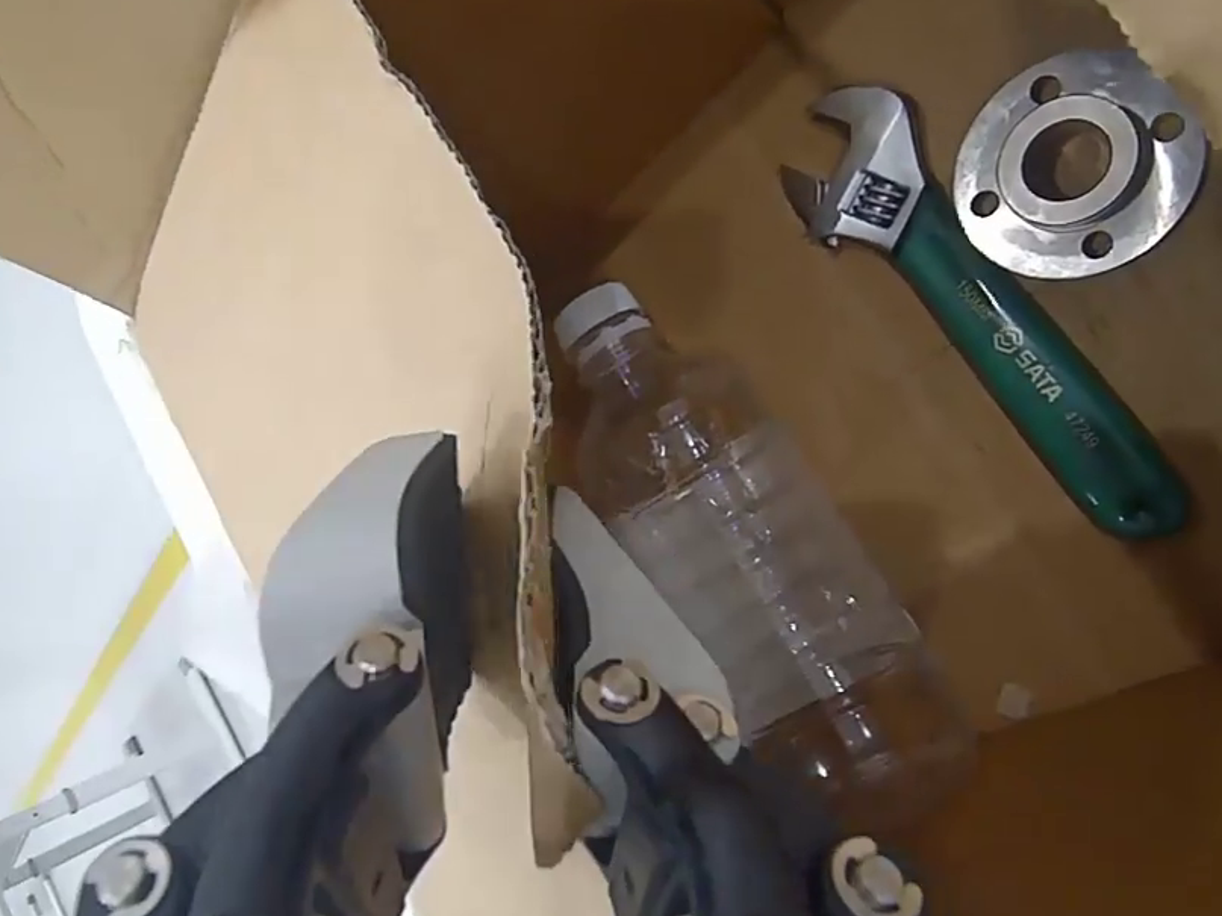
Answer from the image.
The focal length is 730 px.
The longest measurement of the green handle @ (1060, 406) is around 10.7 cm.
